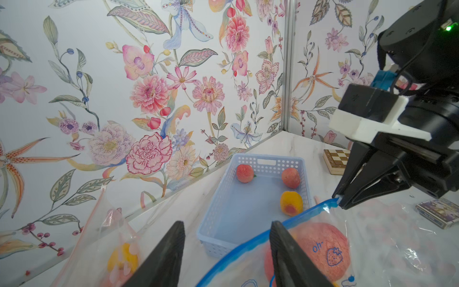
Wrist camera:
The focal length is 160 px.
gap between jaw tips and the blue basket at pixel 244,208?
~17.1 in
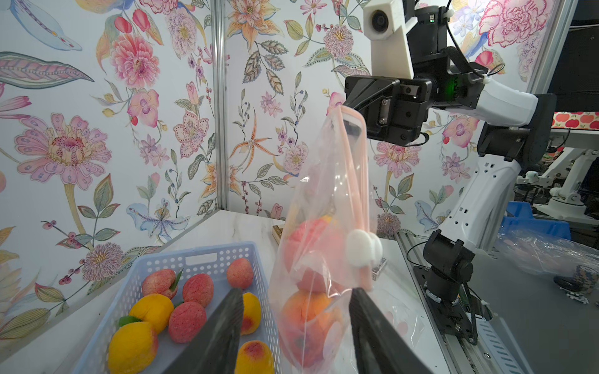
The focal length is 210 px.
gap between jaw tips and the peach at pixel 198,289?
~15.6 in
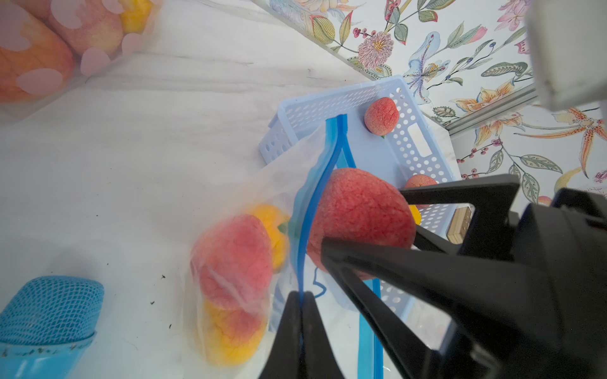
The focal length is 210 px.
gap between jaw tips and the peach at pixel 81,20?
~10.0 in
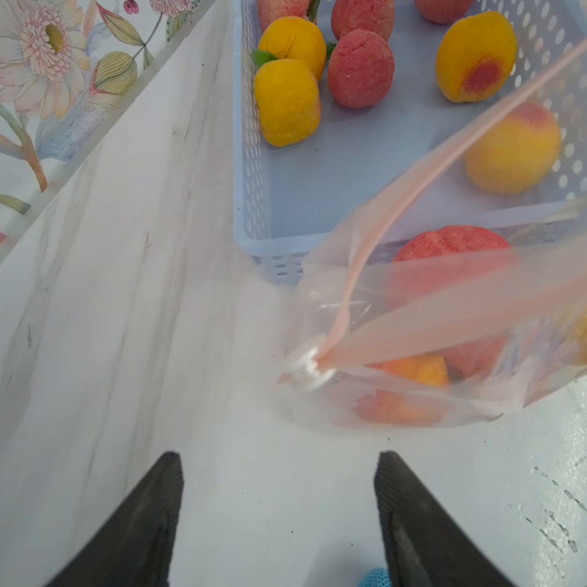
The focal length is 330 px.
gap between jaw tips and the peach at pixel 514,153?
~10.1 in
